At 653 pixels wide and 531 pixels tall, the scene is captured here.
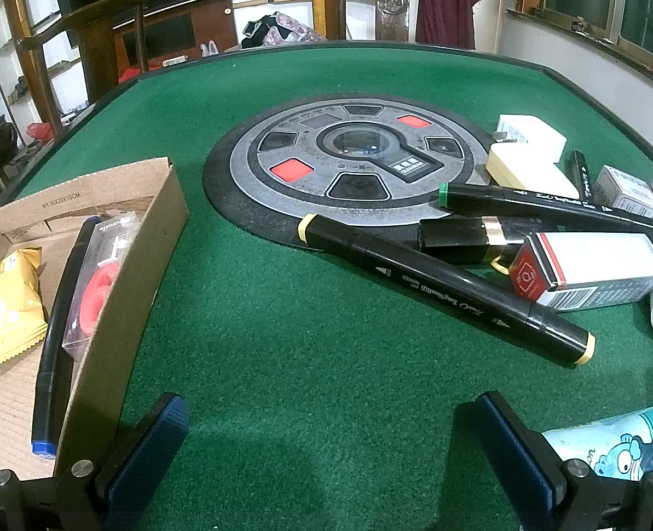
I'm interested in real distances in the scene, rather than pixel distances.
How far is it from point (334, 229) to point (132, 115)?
383 millimetres

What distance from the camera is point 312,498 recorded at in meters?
0.092

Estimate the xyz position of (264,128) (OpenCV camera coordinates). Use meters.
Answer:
(-0.053, -0.119, 0.271)

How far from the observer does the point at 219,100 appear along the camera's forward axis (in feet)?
1.132

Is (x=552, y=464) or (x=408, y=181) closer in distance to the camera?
(x=552, y=464)

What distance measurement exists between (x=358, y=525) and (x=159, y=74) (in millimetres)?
722

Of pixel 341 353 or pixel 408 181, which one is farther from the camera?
pixel 408 181

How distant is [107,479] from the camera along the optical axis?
56 mm

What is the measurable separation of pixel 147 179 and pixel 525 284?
204 mm

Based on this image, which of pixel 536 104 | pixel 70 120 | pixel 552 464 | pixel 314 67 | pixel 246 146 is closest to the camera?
pixel 552 464

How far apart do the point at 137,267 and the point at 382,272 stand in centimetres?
10.9

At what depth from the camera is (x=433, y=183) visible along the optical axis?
0.666 ft

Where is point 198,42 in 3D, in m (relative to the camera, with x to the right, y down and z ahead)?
(-0.808, -1.466, 1.722)

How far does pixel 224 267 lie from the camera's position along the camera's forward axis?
164 millimetres

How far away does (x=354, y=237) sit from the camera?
0.154 meters

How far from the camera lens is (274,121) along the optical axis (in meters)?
0.280

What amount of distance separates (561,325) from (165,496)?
0.170 metres

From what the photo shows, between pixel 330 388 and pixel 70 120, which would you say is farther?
pixel 70 120

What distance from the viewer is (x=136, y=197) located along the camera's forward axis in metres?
0.179

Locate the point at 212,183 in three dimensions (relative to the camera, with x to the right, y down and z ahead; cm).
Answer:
(-7.7, -5.7, 21.8)

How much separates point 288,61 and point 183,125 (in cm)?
23.8

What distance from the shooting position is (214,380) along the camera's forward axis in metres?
0.124

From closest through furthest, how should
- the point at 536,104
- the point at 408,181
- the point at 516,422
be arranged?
the point at 516,422 < the point at 408,181 < the point at 536,104
